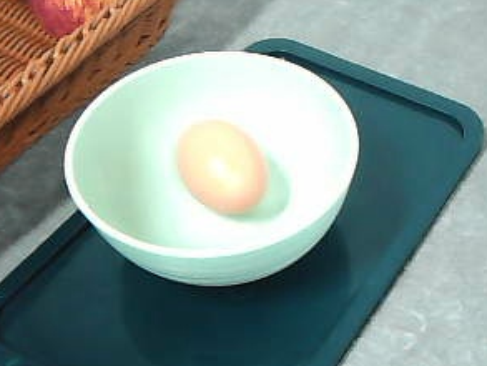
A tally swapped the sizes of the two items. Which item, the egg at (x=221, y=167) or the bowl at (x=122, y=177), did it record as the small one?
the bowl
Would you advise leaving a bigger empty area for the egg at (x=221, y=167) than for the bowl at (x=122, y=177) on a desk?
no
